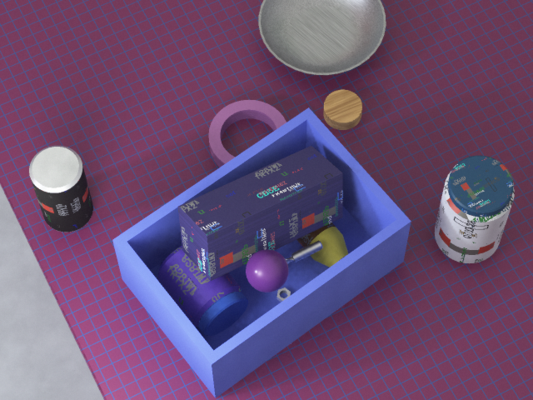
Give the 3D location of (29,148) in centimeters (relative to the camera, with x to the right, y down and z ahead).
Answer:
(-31.7, -6.8, 192.8)

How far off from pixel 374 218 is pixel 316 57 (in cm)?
28.8

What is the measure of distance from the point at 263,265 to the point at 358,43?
0.42 meters

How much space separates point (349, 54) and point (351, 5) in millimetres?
78

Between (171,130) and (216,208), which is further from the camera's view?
(171,130)

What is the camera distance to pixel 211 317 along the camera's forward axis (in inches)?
68.73

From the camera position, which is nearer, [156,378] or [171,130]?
[156,378]

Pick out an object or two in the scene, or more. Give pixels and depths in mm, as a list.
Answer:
- jar [201, 293]: 1752 mm
- bowl [322, 32]: 2002 mm

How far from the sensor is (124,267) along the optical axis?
69.89 inches

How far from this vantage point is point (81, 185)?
1790 millimetres

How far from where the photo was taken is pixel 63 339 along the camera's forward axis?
2.71 m

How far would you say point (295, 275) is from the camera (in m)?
1.84

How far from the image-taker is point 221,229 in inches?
66.66

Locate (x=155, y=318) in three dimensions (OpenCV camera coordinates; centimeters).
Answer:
(-13.9, 14.8, 180.4)

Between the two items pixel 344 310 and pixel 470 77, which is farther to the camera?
pixel 470 77

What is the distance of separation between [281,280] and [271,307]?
10.5 centimetres

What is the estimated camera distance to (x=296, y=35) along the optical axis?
2000 mm

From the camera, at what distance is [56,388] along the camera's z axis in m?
2.67
